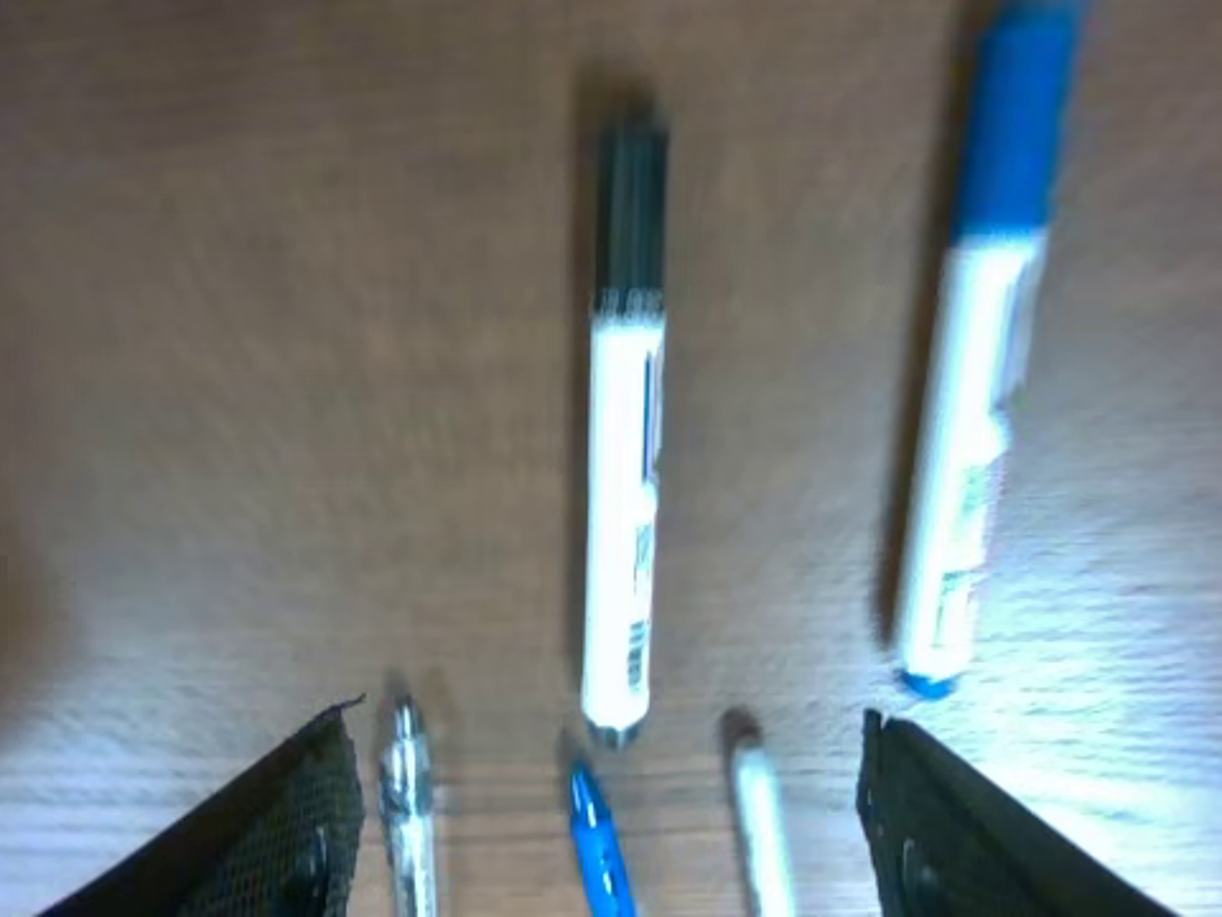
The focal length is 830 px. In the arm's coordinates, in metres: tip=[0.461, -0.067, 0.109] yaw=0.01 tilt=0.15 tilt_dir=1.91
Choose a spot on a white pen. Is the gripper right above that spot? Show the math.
White pen: at (627, 322)
Spot straight below the gripper: (637, 496)
Offset right in the picture ≈ -0.004 m
Offset up in the picture ≈ 0.038 m
Picture right, in the arm's axes = (cos(yaw), sin(yaw)) = (cos(0.01), sin(0.01)) = (1.000, 0.010)
Picture up, in the arm's axes = (-sin(yaw), cos(yaw)) = (-0.010, 1.000)
Move = offset right * picture right + offset up * picture up = -0.004 * (1.000, 0.010) + 0.038 * (-0.010, 1.000) = (-0.004, 0.038) m
Goal = tip + move = (0.461, -0.067) + (-0.004, 0.038) = (0.457, -0.029) m
Length of the move = sqrt((-0.004)^2 + 0.038^2) = 0.038 m
Lined up (within 0.02 m)? 0.038 >= 0.02, so no
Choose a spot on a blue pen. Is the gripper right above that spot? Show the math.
Blue pen: at (599, 852)
Spot straight below the gripper: (637, 496)
Offset right in the picture ≈ -0.009 m
Offset up in the picture ≈ -0.103 m
Picture right, in the arm's axes = (cos(yaw), sin(yaw)) = (cos(0.01), sin(0.01)) = (1.000, 0.010)
Picture up, in the arm's axes = (-sin(yaw), cos(yaw)) = (-0.010, 1.000)
Move = offset right * picture right + offset up * picture up = -0.009 * (1.000, 0.010) + (-0.103) * (-0.010, 1.000) = (-0.008, -0.103) m
Goal = tip + move = (0.461, -0.067) + (-0.008, -0.103) = (0.453, -0.170) m
Length of the move = sqrt((-0.008)^2 + (-0.103)^2) = 0.103 m
Lined up (within 0.02 m)? 0.103 >= 0.02, so no
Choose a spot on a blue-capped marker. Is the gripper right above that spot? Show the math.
Blue-capped marker: at (1027, 42)
Spot straight below the gripper: (637, 496)
Offset right in the picture ≈ 0.072 m
Offset up in the picture ≈ 0.092 m
Picture right, in the arm's axes = (cos(yaw), sin(yaw)) = (cos(0.01), sin(0.01)) = (1.000, 0.010)
Picture up, in the arm's axes = (-sin(yaw), cos(yaw)) = (-0.010, 1.000)
Move = offset right * picture right + offset up * picture up = 0.072 * (1.000, 0.010) + 0.092 * (-0.010, 1.000) = (0.071, 0.093) m
Goal = tip + move = (0.461, -0.067) + (0.071, 0.093) = (0.532, 0.026) m
Length of the move = sqrt(0.071^2 + 0.093^2) = 0.117 m
Lined up (within 0.02 m)? 0.117 >= 0.02, so no
